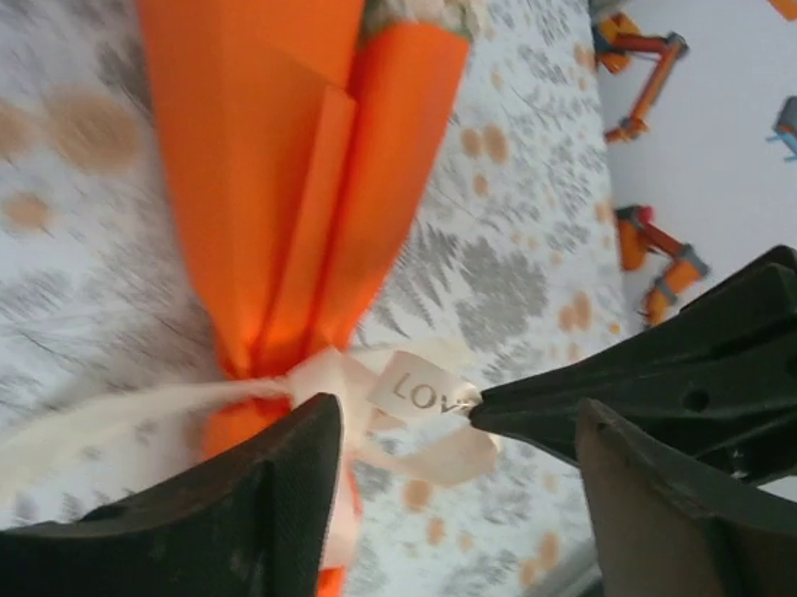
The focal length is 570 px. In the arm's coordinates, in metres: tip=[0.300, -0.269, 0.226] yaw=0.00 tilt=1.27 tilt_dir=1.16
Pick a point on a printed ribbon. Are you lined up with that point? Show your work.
Printed ribbon: at (411, 392)
Spot straight below the gripper: (121, 425)
Gap right in the picture ≈ 0.036 m
Gap up in the picture ≈ 0.010 m
Picture right, in the arm's axes = (cos(yaw), sin(yaw)) = (cos(0.00), sin(0.00)) = (1.000, 0.000)
Picture up, in the arm's axes = (-sin(yaw), cos(yaw)) = (0.000, 1.000)
Move = gap right · picture right + gap up · picture up = 0.036 · (1.000, 0.000) + 0.010 · (0.000, 1.000) = (0.036, 0.010) m
Goal = tip + move = (0.300, -0.269) + (0.036, 0.010) = (0.336, -0.259) m
Distance to move = √(0.036² + 0.010²) = 0.037 m
Lined up (within 0.02 m)? 0.037 ≥ 0.02, so no
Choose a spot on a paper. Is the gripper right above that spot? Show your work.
Paper: at (282, 160)
Spot straight below the gripper: (121, 425)
Gap right in the picture ≈ 0.024 m
Gap up in the picture ≈ 0.124 m
Picture right, in the arm's axes = (cos(yaw), sin(yaw)) = (cos(0.00), sin(0.00)) = (1.000, 0.000)
Picture up, in the arm's axes = (-sin(yaw), cos(yaw)) = (0.000, 1.000)
Move = gap right · picture right + gap up · picture up = 0.024 · (1.000, 0.000) + 0.124 · (0.000, 1.000) = (0.024, 0.124) m
Goal = tip + move = (0.300, -0.269) + (0.024, 0.124) = (0.324, -0.145) m
Distance to move = √(0.024² + 0.124²) = 0.126 m
Lined up (within 0.02 m)? 0.126 ≥ 0.02, so no
